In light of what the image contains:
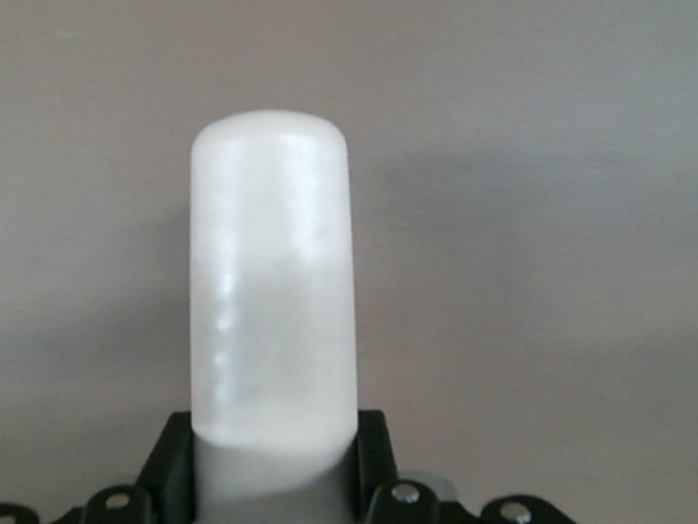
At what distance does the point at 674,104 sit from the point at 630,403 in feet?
0.387

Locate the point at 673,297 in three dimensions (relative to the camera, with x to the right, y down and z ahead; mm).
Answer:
(126, 14, 247)

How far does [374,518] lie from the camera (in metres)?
0.113

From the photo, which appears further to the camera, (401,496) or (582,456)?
(582,456)

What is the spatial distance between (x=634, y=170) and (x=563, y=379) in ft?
0.285

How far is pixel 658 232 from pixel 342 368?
16.2cm

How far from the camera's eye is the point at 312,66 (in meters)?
0.248

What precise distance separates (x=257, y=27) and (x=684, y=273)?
19.6cm

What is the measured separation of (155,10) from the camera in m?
0.249

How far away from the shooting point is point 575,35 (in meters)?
0.244

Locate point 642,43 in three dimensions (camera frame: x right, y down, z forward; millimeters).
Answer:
(116, -86, 243)

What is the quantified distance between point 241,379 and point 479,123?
15.5 centimetres

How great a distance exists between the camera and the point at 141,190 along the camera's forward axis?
0.254 metres

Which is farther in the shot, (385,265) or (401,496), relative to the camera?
(385,265)

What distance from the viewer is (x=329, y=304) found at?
0.144 metres

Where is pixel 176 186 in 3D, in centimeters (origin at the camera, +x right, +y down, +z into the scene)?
(-7.2, -3.2, 25.3)

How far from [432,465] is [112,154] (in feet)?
0.600

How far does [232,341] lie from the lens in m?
0.139

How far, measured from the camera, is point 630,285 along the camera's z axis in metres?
0.247

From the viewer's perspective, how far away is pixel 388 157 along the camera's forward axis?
24.9 centimetres

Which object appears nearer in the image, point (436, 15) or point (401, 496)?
point (401, 496)
